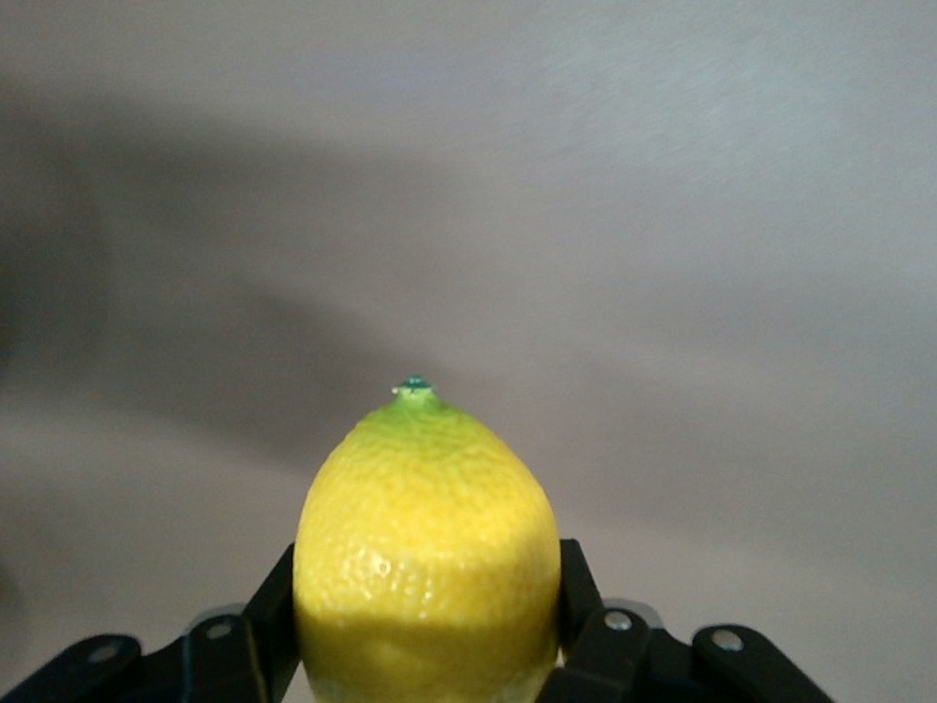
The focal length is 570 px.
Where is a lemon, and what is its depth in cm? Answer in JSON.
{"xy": [428, 552], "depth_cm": 10.4}
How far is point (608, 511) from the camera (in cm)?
28.4
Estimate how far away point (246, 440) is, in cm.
27.0
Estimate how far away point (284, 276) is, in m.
0.24
